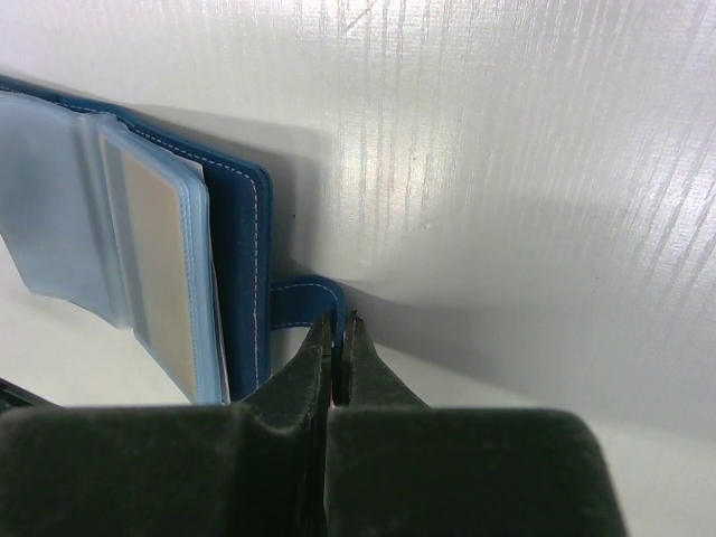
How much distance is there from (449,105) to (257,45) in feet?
0.184

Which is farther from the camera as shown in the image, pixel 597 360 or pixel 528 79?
pixel 597 360

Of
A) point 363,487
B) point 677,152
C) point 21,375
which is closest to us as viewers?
point 363,487

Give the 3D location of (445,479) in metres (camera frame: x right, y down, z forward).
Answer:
(0.006, 0.015, 0.031)

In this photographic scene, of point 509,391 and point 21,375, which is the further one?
point 21,375

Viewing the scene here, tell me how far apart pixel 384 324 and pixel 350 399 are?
64 mm

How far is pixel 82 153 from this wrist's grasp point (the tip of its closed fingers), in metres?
0.112

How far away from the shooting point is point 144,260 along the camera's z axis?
0.500 ft

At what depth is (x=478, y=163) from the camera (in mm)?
110

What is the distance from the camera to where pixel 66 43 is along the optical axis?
148mm

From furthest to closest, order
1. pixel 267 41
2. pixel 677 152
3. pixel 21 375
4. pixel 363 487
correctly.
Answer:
pixel 21 375, pixel 267 41, pixel 677 152, pixel 363 487

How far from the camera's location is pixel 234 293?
140 millimetres

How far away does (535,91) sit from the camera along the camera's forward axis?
0.097 meters

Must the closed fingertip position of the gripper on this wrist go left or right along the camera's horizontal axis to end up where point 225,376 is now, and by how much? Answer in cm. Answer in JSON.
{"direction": "left", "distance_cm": 4.2}

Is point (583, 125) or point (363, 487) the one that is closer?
point (363, 487)

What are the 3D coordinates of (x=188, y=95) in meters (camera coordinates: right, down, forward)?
(-0.054, -0.055, 0.137)

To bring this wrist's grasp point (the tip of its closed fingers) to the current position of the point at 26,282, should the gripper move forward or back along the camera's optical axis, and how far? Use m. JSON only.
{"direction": "forward", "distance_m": 0.058}

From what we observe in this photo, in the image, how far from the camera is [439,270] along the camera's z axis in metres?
0.128

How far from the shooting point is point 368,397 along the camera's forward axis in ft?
0.268

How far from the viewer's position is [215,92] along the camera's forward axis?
0.132 meters

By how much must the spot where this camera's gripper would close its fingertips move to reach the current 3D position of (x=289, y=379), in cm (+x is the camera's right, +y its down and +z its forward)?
(-0.9, 0.3, -5.6)

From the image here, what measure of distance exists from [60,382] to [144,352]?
108 millimetres

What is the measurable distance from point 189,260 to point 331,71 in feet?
0.219

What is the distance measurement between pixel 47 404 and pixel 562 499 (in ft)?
1.214

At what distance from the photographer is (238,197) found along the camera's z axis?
0.409 feet

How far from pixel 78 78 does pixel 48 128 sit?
2.1 cm

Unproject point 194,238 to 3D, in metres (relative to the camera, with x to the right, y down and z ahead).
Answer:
(-0.048, -0.009, 0.125)
